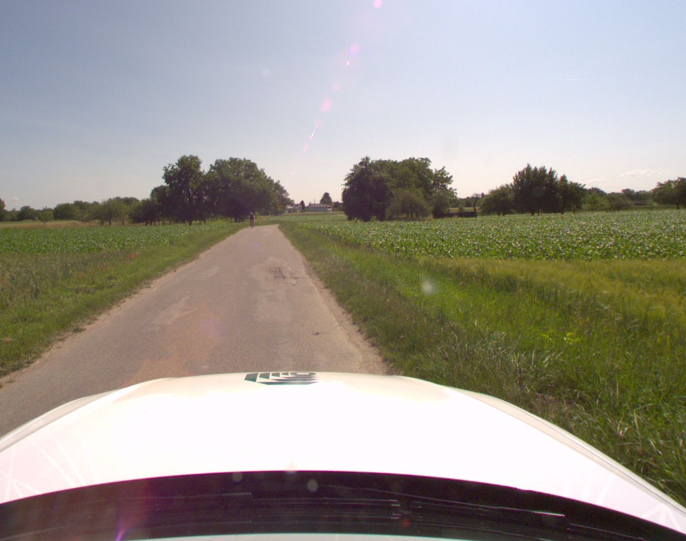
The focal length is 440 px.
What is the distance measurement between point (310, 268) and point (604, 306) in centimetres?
635

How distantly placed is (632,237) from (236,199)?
60.1 metres

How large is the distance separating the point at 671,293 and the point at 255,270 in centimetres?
792

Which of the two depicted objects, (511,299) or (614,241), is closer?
(511,299)

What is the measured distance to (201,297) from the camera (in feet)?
24.8

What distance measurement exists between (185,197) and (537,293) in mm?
76201

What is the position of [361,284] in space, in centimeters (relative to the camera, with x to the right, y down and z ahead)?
(25, 21, 749)

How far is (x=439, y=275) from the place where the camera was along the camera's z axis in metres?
9.09

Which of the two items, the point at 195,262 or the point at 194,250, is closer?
the point at 195,262

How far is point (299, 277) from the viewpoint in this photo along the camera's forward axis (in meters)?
9.97

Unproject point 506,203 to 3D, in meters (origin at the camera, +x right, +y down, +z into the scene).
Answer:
(27.83, -11.98, 81.05)

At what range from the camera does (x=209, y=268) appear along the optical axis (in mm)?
11498

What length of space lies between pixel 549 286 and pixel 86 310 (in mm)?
7123

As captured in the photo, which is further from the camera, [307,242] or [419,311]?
[307,242]

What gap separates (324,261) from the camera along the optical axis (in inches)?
435

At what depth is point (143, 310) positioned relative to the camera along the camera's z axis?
6.71 metres

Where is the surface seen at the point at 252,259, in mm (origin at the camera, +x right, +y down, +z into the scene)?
(-2936, -351, 13584)

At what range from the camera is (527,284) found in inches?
320

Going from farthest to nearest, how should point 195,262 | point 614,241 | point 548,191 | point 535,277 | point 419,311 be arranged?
point 548,191 → point 614,241 → point 195,262 → point 535,277 → point 419,311

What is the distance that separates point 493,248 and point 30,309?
1523 cm

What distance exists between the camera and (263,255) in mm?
14519

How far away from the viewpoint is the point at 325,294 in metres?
7.95

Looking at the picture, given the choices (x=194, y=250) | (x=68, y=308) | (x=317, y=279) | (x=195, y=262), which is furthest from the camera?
(x=194, y=250)
